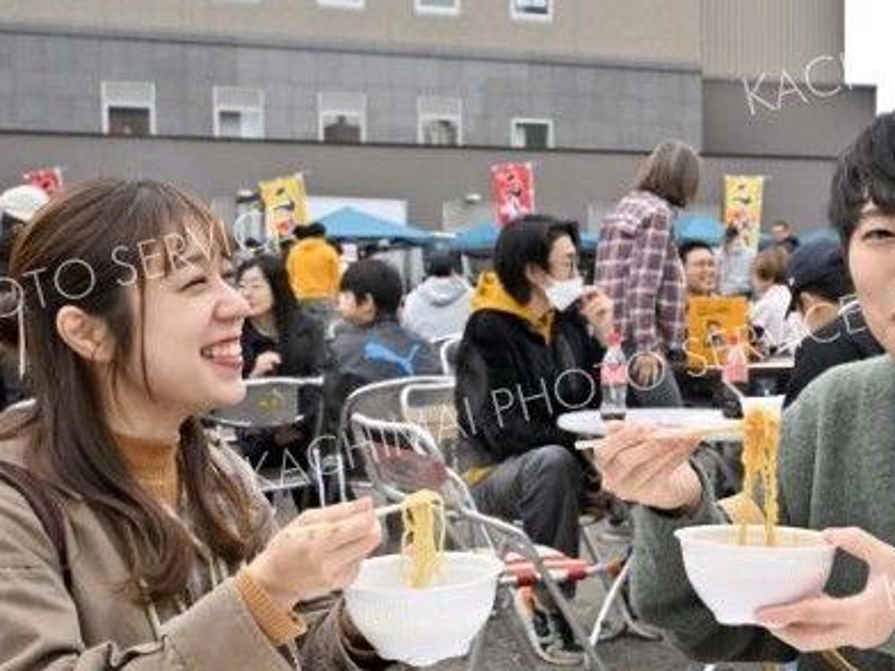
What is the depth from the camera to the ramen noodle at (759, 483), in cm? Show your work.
Edges: (768, 407), (764, 544)
True span parallel to the image plane: about 16.9 cm
Apparent span = sqrt((768 - 764)^2 + (544 - 407)^2) = 137 px
Focal length: about 1360 px
Depth = focal length * true span / apparent span = 1360 * 16.9 / 137 = 167.8 cm
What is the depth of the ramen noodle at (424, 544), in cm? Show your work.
Edges: (421, 490), (424, 588)
True span parallel to the image plane: about 10.9 cm
Apparent span = sqrt((424 - 421)^2 + (588 - 490)^2) = 98 px
Depth = focal length * true span / apparent span = 1360 * 10.9 / 98 = 151.3 cm
